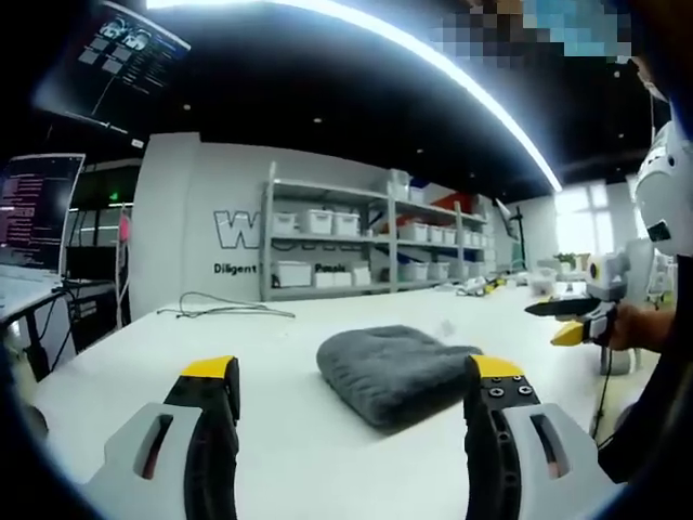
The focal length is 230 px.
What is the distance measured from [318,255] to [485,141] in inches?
129.96

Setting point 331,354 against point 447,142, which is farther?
point 447,142

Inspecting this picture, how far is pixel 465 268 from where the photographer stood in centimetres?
386.3

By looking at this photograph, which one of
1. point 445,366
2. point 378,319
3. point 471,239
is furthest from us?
point 471,239

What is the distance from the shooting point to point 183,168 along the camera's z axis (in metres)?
2.243

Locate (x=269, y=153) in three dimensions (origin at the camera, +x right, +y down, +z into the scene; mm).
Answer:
(-1152, -1490, 2841)

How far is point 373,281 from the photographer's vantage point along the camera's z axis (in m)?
3.208

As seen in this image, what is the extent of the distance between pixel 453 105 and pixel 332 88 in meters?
1.600

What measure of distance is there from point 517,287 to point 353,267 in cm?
209.9

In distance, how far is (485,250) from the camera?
4.318 meters

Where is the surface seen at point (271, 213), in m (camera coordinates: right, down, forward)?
(-0.814, -0.463, 2.217)

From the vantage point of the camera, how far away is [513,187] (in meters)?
4.433

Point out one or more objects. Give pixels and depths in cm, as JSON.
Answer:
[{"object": "white table", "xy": [292, 325], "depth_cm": 64.5}]

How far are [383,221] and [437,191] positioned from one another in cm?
183.2

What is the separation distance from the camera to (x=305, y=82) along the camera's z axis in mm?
2086

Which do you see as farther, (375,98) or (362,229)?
(362,229)

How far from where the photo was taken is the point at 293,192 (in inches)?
99.64

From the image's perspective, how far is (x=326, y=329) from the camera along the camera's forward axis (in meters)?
0.609
